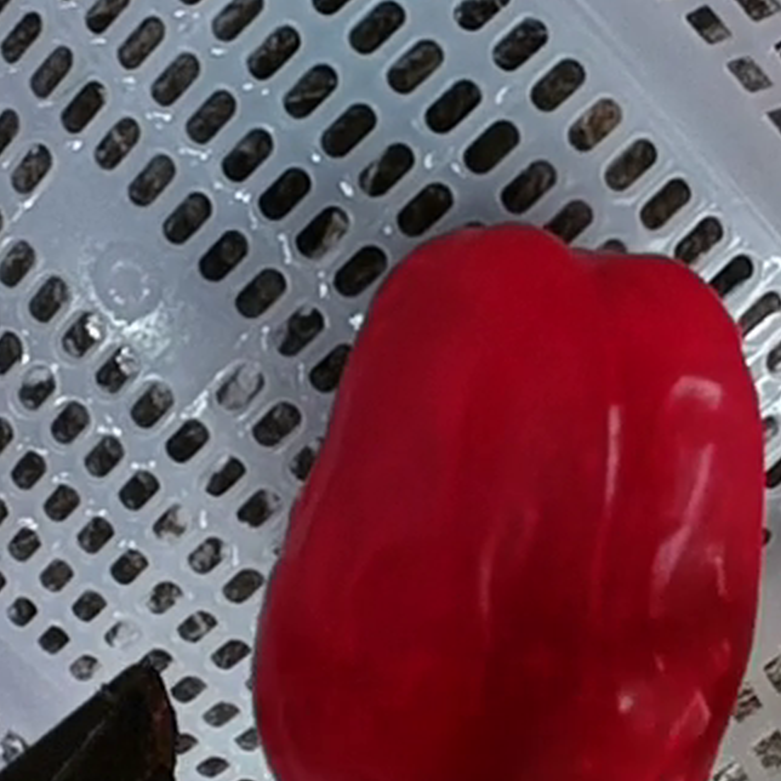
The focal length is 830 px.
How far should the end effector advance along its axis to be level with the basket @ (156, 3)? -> 7.9 cm
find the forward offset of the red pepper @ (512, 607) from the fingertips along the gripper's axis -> 0.6 cm
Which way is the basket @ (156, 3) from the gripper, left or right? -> Left
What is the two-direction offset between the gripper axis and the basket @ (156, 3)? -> Left by 6.1 cm, then up by 7.6 cm
